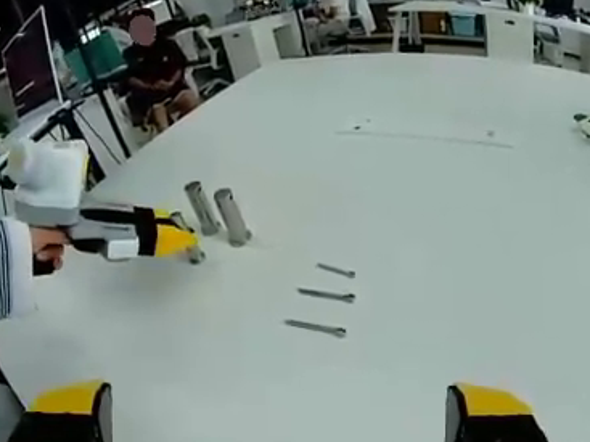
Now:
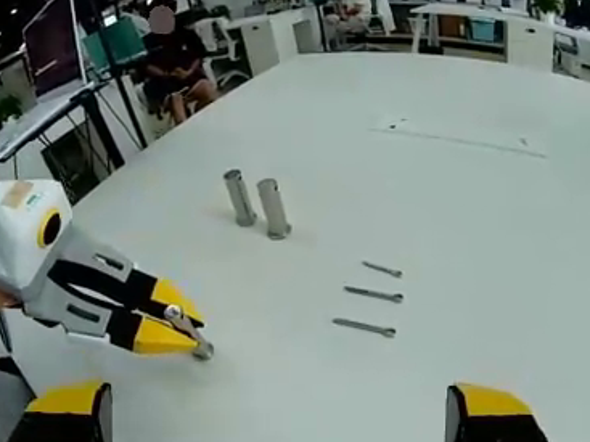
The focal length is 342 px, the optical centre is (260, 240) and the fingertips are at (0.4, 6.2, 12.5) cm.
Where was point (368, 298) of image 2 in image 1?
[320, 298]
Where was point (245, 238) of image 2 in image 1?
[208, 247]
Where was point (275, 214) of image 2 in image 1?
[234, 222]
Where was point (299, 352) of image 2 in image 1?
[251, 354]
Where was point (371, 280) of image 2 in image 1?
[324, 281]
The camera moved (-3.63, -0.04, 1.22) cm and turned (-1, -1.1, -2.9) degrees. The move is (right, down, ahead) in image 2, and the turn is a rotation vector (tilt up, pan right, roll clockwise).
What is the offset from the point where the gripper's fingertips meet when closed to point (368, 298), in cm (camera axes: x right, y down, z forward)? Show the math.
Match in image 1: (320, 298)
Lens distortion: too large to triangulate
Estimated depth: about 28.0 cm
Right of the camera: about 9.3 cm
Down from the camera: about 5.0 cm
From the fingertips = (right, down, depth) - fingertips = (9.3, 5.0, 28.0) - (0.4, 6.2, 12.5) = (8.9, -1.2, 15.5) cm
Is that point where the fingertips would close? no
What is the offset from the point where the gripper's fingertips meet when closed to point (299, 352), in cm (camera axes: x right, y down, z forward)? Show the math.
Match in image 1: (251, 354)
Lens distortion: small
With the camera's turn undone = (251, 354) rotated by (1, 1.1, 2.9) degrees = (252, 347)
Shift in x = 252 - 299 = -47 px
Pixels from centre = 252 - 260 = -8 px
Depth = (focal length * move right - pixels from centre * move ahead) / shift = (342 * (-3.63) - (-8) * 1.22) / (-47) = (-1241.46 - (-9.76)) / (-47) = -1231.7 / (-47) = 26.2 cm
Right of the camera: about 3.2 cm
Down from the camera: about 9.0 cm
From the fingertips = (right, down, depth) - fingertips = (3.2, 9.0, 26.2) - (0.4, 6.2, 12.5) = (2.8, 2.8, 13.7) cm
Is that point where the fingertips would close? no
